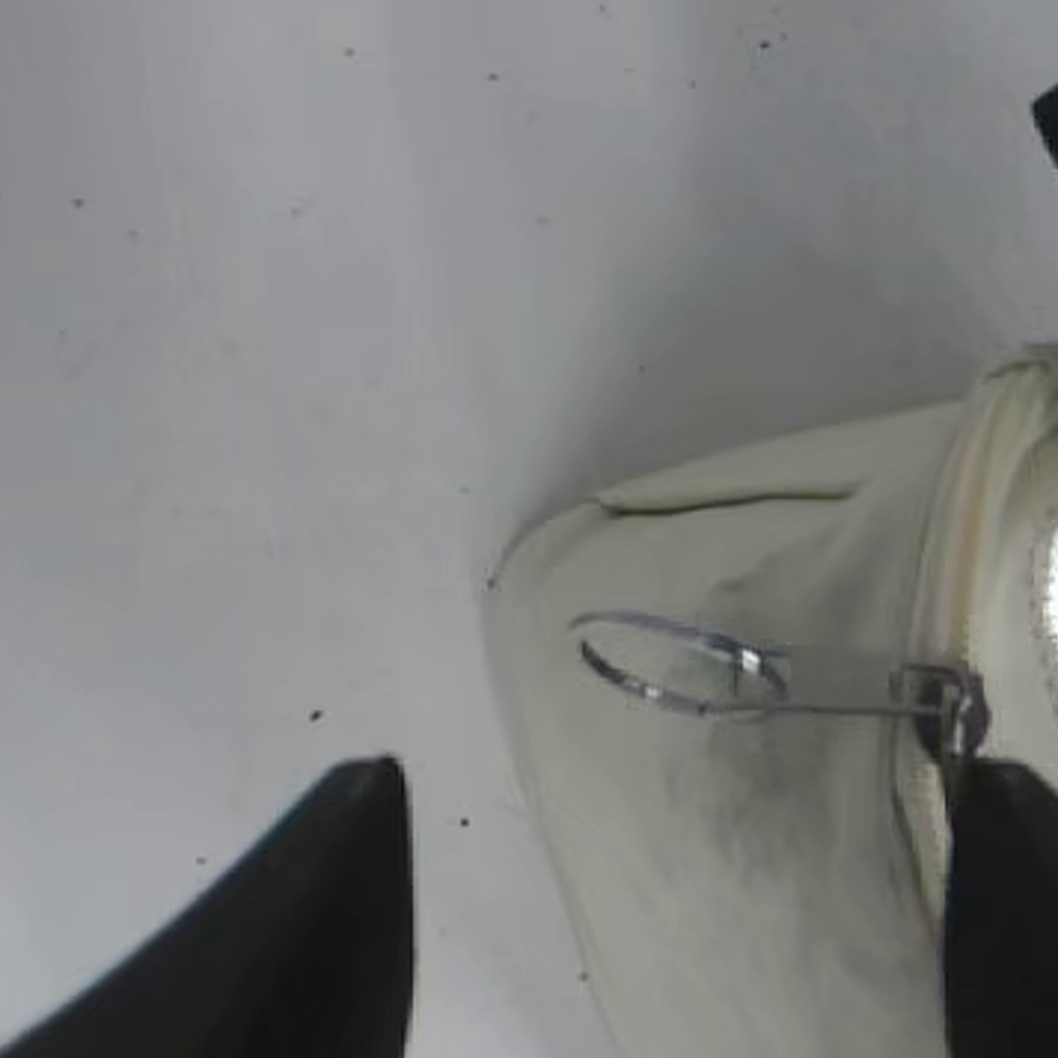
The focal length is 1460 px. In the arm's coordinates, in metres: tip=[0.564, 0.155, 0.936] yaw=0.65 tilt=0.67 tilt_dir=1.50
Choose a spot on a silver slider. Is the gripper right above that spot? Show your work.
Silver slider: at (949, 705)
Where the gripper would land: (244, 759)
Error right in the image ≈ 0.052 m
Error up in the image ≈ 0.014 m
Image right, in the arm's axes = (cos(yaw), sin(yaw)) = (cos(0.65), sin(0.65)) = (0.796, 0.605)
Image up, in the arm's axes = (-sin(yaw), cos(yaw)) = (-0.605, 0.796)
Move = error right * image right + error up * image up = 0.052 * (0.796, 0.605) + 0.014 * (-0.605, 0.796) = (0.033, 0.043) m
Goal = tip + move = (0.564, 0.155) + (0.033, 0.043) = (0.597, 0.198) m
Distance to move = sqrt(0.033^2 + 0.043^2) = 0.054 m
Lined up (within 0.02 m)? 0.054 >= 0.02, so no
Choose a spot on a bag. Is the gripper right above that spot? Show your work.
Bag: at (679, 800)
Where the gripper would land: (244, 759)
Error right in the image ≈ 0.049 m
Error up in the image ≈ -0.002 m
Image right, in the arm's axes = (cos(yaw), sin(yaw)) = (cos(0.65), sin(0.65)) = (0.796, 0.605)
Image up, in the arm's axes = (-sin(yaw), cos(yaw)) = (-0.605, 0.796)
Move = error right * image right + error up * image up = 0.049 * (0.796, 0.605) + (-0.002) * (-0.605, 0.796) = (0.040, 0.028) m
Goal = tip + move = (0.564, 0.155) + (0.040, 0.028) = (0.604, 0.183) m
Distance to move = sqrt(0.040^2 + 0.028^2) = 0.049 m
Lined up (within 0.02 m)? 0.049 >= 0.02, so no
